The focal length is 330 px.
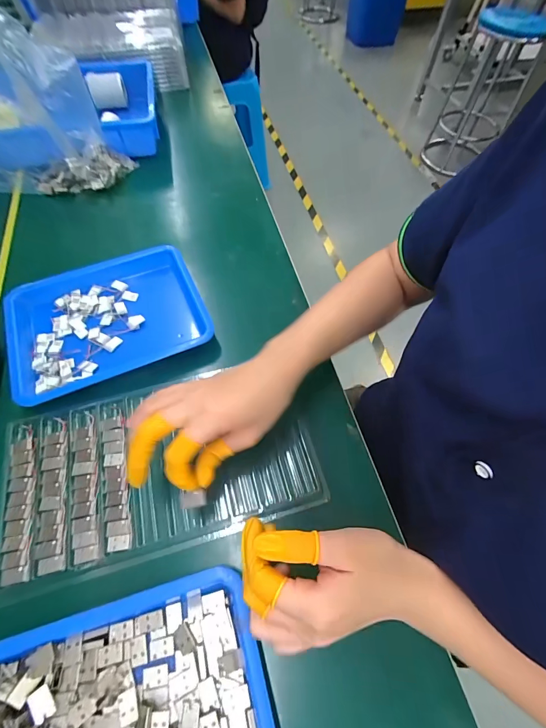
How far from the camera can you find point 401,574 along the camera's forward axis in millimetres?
221

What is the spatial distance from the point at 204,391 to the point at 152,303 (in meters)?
0.213

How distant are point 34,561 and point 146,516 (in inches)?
3.72

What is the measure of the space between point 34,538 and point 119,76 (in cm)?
77.8

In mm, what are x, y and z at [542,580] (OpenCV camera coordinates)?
(141, 113, 174)

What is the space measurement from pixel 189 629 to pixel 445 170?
229.5 cm

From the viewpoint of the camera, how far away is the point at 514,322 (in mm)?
187

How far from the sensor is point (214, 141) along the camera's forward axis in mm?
643

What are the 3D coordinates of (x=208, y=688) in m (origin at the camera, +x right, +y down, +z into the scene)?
(-0.046, 0.231, 0.238)

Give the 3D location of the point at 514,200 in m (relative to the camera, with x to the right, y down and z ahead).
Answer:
(0.141, -0.095, 0.194)

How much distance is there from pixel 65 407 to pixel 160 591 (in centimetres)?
21.0

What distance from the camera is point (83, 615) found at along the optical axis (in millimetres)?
252

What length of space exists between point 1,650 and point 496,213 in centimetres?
44.8

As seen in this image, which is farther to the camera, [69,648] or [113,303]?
[113,303]

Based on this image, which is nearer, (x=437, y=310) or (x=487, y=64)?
(x=437, y=310)

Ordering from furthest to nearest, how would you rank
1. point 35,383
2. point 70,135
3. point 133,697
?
point 70,135, point 35,383, point 133,697

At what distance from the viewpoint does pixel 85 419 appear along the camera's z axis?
347mm

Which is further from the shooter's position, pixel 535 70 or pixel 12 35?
pixel 535 70

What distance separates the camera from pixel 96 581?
28.1 centimetres

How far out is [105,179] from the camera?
0.530 metres

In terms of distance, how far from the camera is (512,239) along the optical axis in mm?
196

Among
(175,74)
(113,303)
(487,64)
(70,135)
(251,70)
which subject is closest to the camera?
(113,303)

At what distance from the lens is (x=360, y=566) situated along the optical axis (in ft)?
0.705
